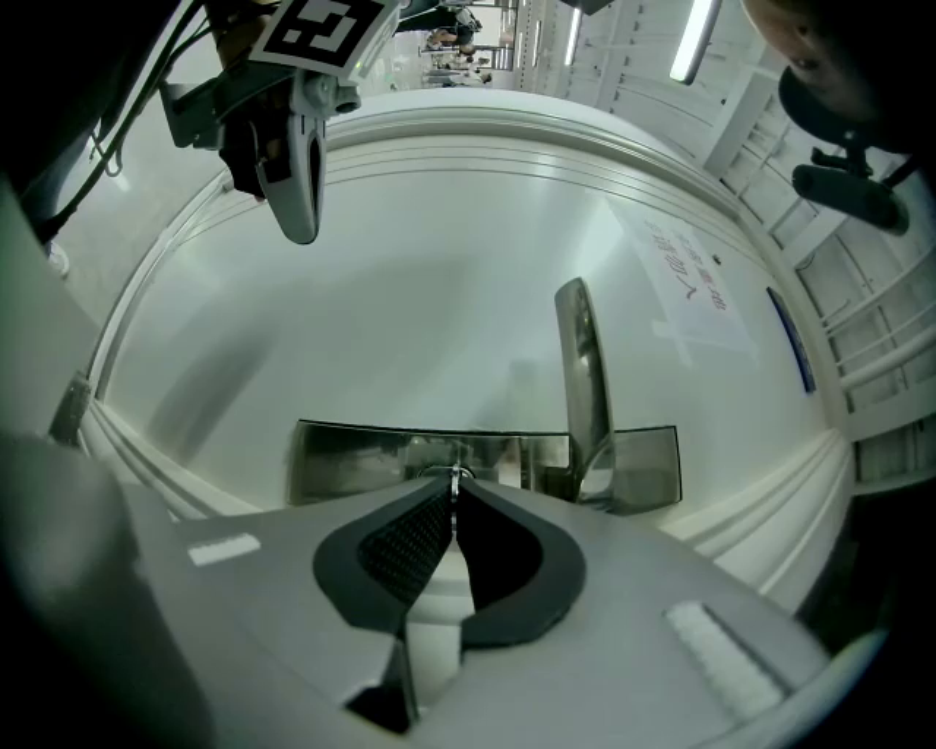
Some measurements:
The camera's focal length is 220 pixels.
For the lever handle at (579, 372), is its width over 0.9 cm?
Yep

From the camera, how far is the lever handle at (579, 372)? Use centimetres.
11.2 cm

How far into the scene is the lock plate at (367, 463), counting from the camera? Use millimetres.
148 mm

